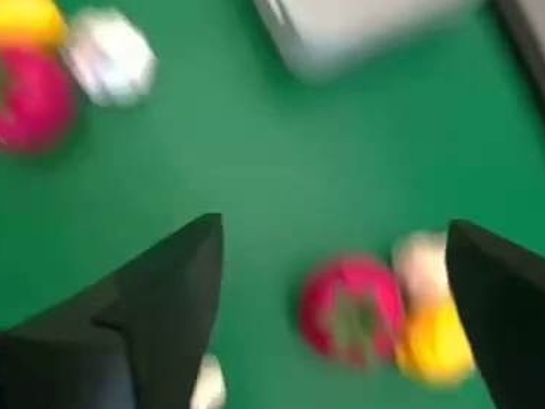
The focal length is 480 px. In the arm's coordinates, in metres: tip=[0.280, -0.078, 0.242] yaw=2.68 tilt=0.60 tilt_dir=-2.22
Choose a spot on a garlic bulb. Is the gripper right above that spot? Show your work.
Garlic bulb: pixel (418, 258)
Spot straight below the gripper: (264, 254)
Offset right in the picture ≈ 0.107 m
Offset up in the picture ≈ -0.004 m
Picture right, in the arm's axes = (cos(yaw), sin(yaw)) = (cos(2.68), sin(2.68)) = (-0.895, 0.445)
Picture up, in the arm's axes = (-sin(yaw), cos(yaw)) = (-0.445, -0.895)
Move = offset right * picture right + offset up * picture up = 0.107 * (-0.895, 0.445) + (-0.004) * (-0.445, -0.895) = (-0.094, 0.051) m
Goal = tip + move = (0.280, -0.078) + (-0.094, 0.051) = (0.186, -0.027) m
Length of the move = sqrt((-0.094)^2 + 0.051^2) = 0.107 m
Lined up (within 0.02 m)? 0.107 >= 0.02, so no
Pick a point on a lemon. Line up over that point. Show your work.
Lemon: pixel (433, 341)
Spot straight below the gripper: (264, 254)
Offset right in the picture ≈ 0.113 m
Offset up in the picture ≈ -0.058 m
Picture right, in the arm's axes = (cos(yaw), sin(yaw)) = (cos(2.68), sin(2.68)) = (-0.895, 0.445)
Picture up, in the arm's axes = (-sin(yaw), cos(yaw)) = (-0.445, -0.895)
Move = offset right * picture right + offset up * picture up = 0.113 * (-0.895, 0.445) + (-0.058) * (-0.445, -0.895) = (-0.075, 0.102) m
Goal = tip + move = (0.280, -0.078) + (-0.075, 0.102) = (0.205, 0.024) m
Length of the move = sqrt((-0.075)^2 + 0.102^2) = 0.127 m
Lined up already (within 0.02 m)? 0.127 >= 0.02, so no
